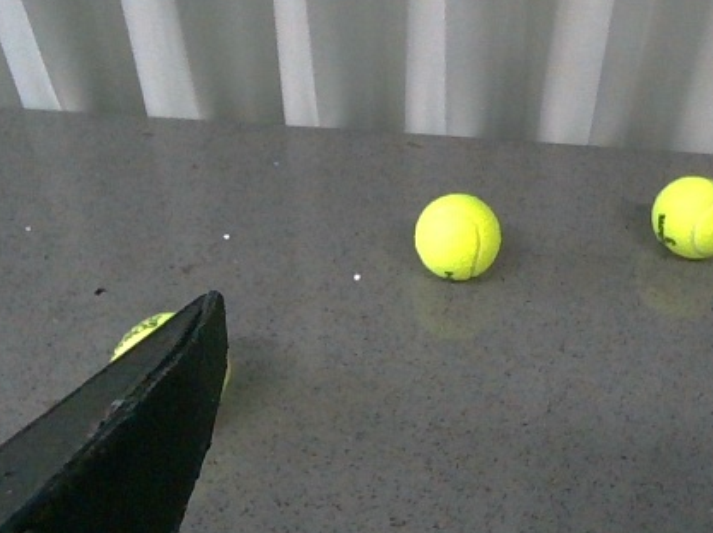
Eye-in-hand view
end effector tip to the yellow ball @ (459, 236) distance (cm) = 41.4
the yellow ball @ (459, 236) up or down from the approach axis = down
